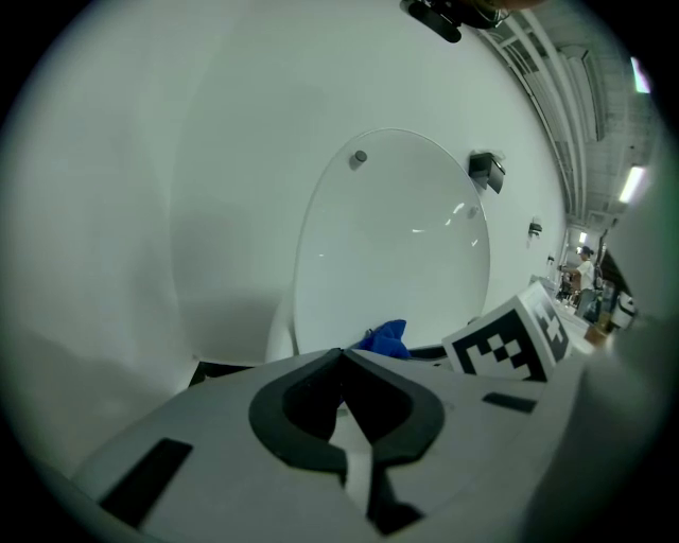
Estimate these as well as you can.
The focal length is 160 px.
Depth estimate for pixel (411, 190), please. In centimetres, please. 21.4 cm
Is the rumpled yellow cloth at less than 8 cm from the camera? There isn't a rumpled yellow cloth in this view.
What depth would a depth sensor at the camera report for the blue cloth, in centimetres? 19.6 cm
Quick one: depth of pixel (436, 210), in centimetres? 23.6 cm
